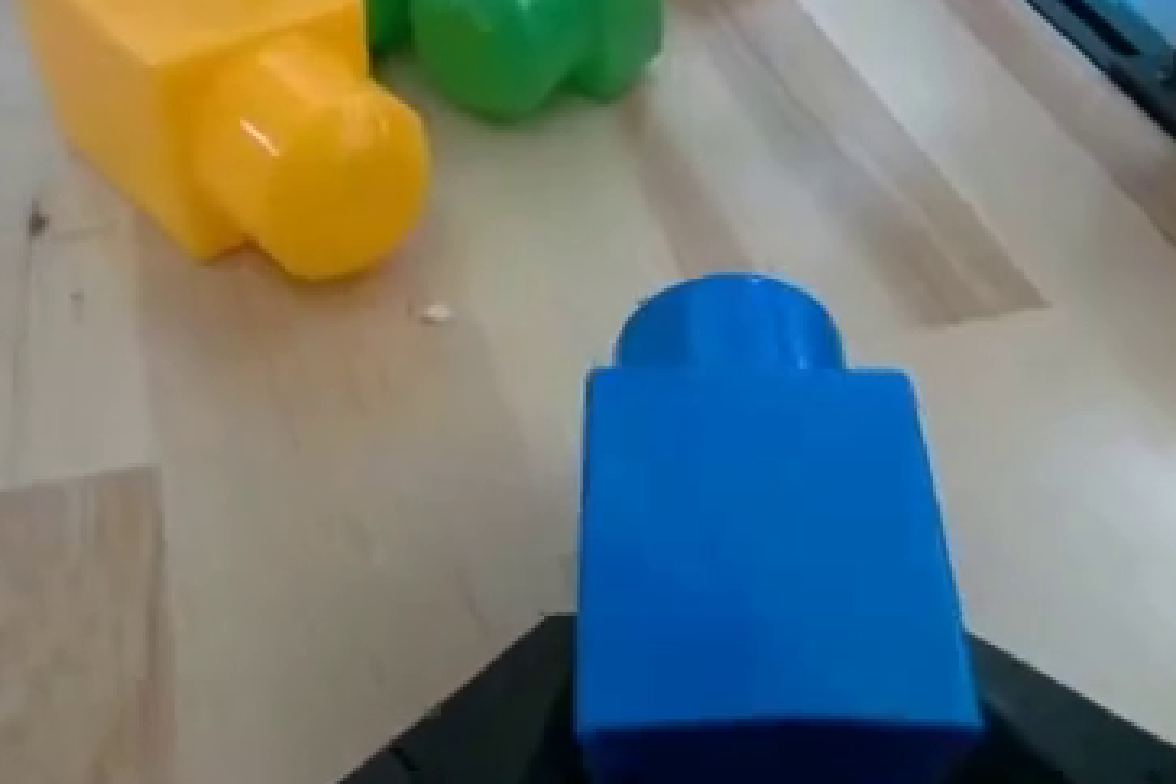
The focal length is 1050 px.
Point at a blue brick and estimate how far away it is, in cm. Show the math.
Position in the image: (772, 668)
Opposite edges: (581, 575), (950, 575)
Apparent size = 950 - 581 = 369 px
Physical size ≈ 2.9 cm
Distance = focal length * physical size / apparent size = 1050 * 2.9 / 369 = 8.3 cm
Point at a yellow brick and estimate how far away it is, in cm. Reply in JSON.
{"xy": [199, 34], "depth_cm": 13.1}
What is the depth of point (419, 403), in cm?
13.7
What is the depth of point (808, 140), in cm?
18.6
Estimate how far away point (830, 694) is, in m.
0.076
